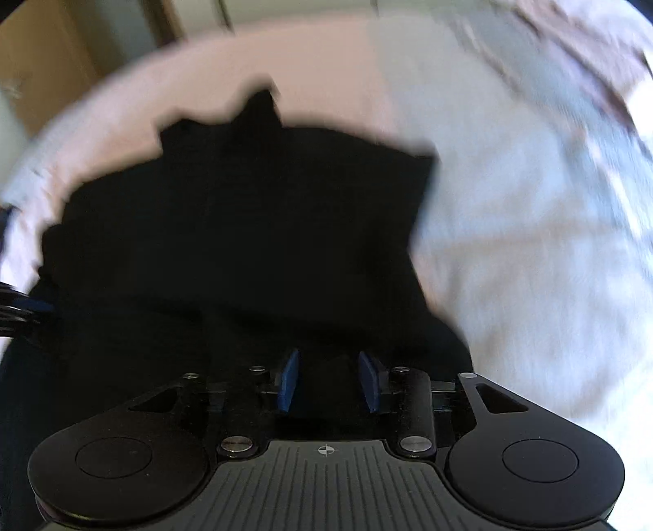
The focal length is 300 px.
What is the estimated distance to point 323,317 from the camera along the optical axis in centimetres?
16.1

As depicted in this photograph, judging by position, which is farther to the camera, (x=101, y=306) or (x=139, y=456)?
(x=101, y=306)

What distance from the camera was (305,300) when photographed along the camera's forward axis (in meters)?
0.166

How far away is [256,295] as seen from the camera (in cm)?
16.7

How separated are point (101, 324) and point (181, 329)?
0.249 ft

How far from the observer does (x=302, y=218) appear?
19.4 cm

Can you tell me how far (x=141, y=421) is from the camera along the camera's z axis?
0.056m

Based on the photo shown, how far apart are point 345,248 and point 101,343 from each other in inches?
7.01

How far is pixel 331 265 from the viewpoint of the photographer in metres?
0.177

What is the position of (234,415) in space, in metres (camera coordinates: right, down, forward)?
(-0.023, 0.031, 0.065)

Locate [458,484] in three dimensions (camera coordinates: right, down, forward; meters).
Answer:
(0.023, 0.037, 0.044)

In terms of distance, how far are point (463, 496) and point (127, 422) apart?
0.074m

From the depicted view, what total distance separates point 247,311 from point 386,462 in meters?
0.125

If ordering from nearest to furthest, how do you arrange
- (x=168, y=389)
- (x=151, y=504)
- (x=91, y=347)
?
(x=151, y=504), (x=168, y=389), (x=91, y=347)

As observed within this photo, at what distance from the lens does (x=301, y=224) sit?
19.2 cm

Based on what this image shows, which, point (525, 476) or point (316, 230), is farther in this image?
point (316, 230)

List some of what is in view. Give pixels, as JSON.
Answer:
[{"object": "patterned fabric", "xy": [592, 61]}, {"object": "light grey-white sheet", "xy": [531, 245]}]

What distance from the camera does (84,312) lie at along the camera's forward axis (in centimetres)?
17.2
